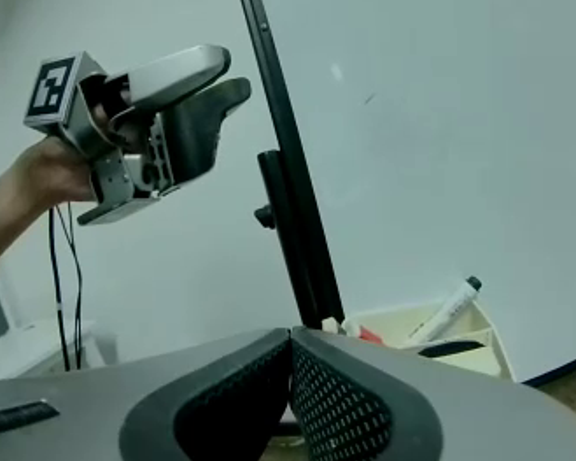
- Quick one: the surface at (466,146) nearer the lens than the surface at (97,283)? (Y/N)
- Y.
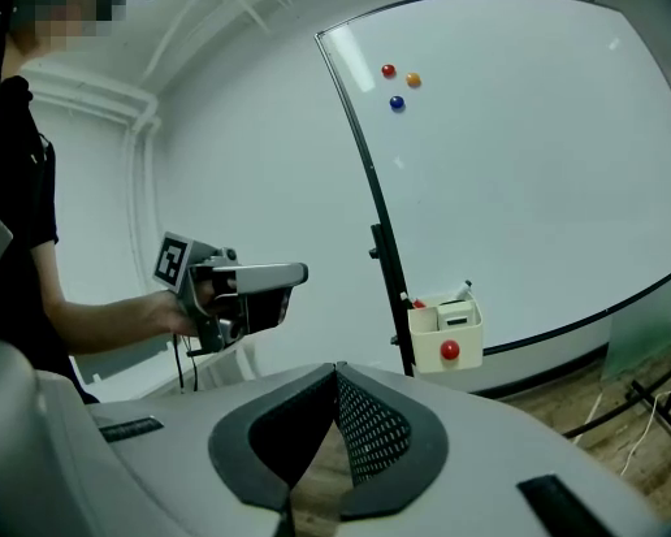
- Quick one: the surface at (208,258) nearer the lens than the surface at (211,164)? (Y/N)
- Y.
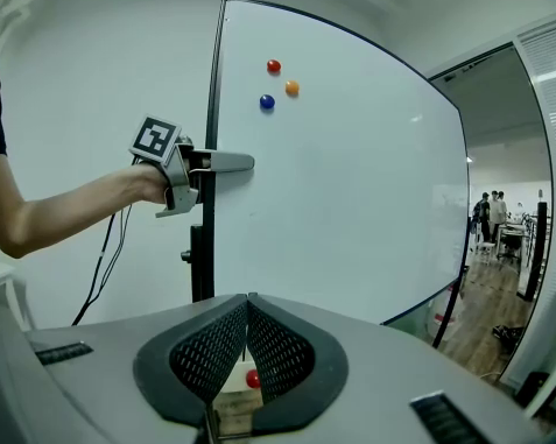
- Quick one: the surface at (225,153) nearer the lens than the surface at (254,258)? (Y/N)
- Y.
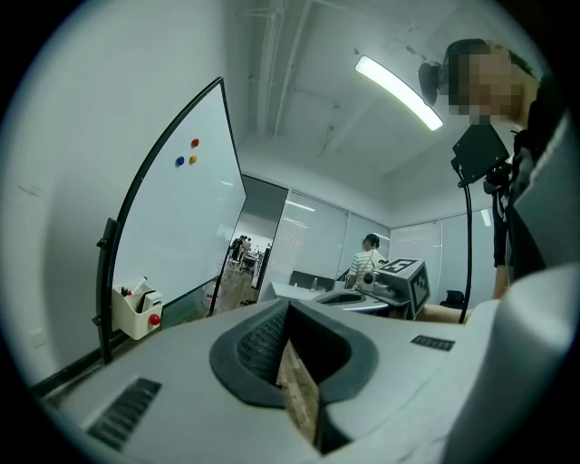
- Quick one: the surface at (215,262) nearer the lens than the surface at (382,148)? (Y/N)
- Y.
